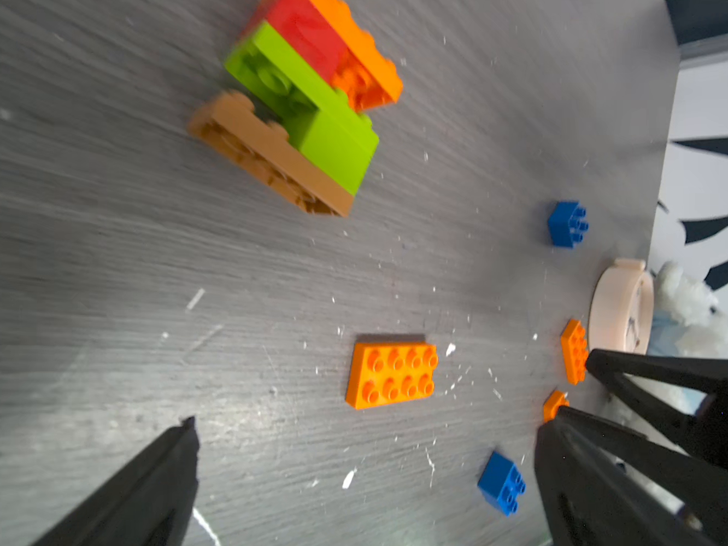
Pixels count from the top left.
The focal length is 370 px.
- How far away from the viewer does the point at <523, 127> sit?
[A] 15.0cm
[B] 43.4cm
[C] 30.4cm
[D] 21.3cm
- C
- How far from the camera would you say the blue brick at <503, 483> is?
[A] 31.7cm
[B] 16.0cm
- A
- how far is it the blue brick at <503, 483> to the point at <582, 484>
[A] 58.8cm
[B] 27.5cm
- B
- Report the depth value at the point at <102, 428>.
[A] 9.3cm
[B] 13.6cm
[C] 20.0cm
- B
- Compute the depth of the point at <417, 242> in camera coordinates.
[A] 23.6cm
[B] 11.7cm
- A
- The point at <715, 256> — depth?
[A] 13.9cm
[B] 29.7cm
[C] 63.6cm
- C
- Assess if the point at <582, 484> is at a larger distance from the camera than the point at <100, 382>.
[A] No
[B] Yes
- A
- What's the camera's distance to the point at <121, 19>?
[A] 20.5cm
[B] 11.9cm
- B
